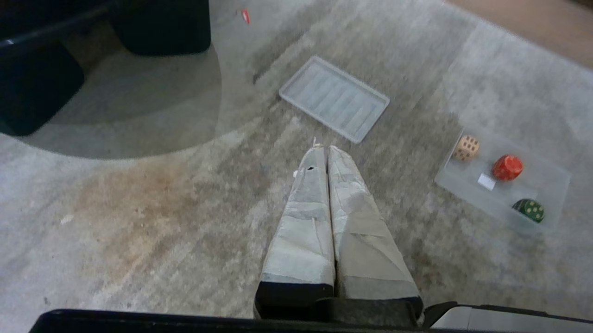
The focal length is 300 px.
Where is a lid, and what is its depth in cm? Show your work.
Location: (334, 99)
Edge pixels: (295, 73), (375, 122)
Size in the image = √((375 - 295)² + (122 - 73)²) = 94 px
Physical size ≈ 27.8 cm
Depth = focal length · physical size / size in the image = 300 · 27.8 / 94 = 88.7 cm
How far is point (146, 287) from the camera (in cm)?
63.6
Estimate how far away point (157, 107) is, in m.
0.825
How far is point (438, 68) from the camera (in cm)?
94.4
